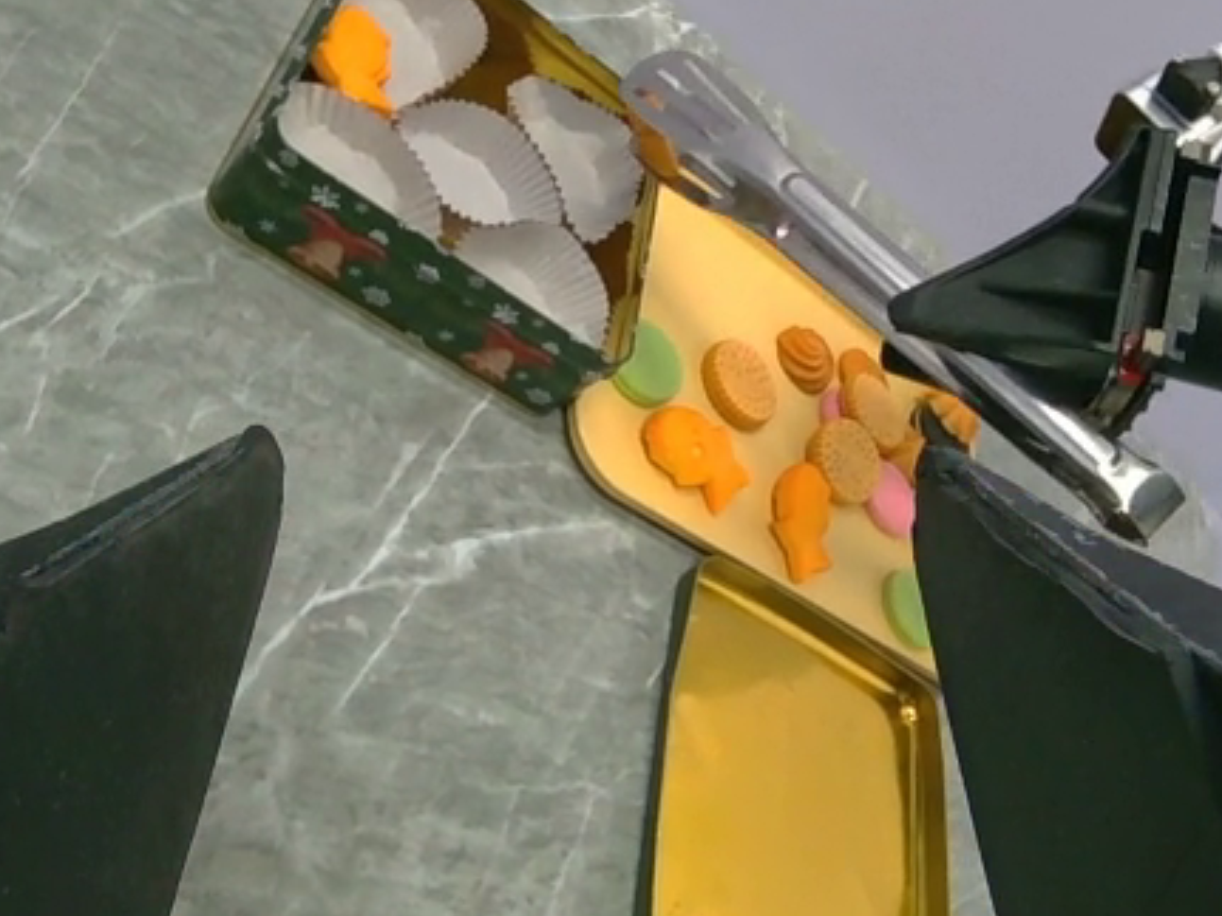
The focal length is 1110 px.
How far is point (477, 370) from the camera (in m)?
0.463
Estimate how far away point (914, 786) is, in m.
0.542
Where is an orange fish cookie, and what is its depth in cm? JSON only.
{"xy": [687, 443], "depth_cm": 51.8}
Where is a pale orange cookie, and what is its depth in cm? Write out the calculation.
Position in the image: (738, 384)
Endpoints: (718, 343), (760, 426)
Apparent size = √((760 - 718)² + (426 - 343)²) = 93 px
Real size ≈ 4.8 cm
Depth = focal length · real size / apparent size = 1110 · 4.8 / 93 = 57.3 cm
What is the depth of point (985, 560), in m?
0.118
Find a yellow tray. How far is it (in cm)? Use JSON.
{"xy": [718, 285], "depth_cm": 61.8}
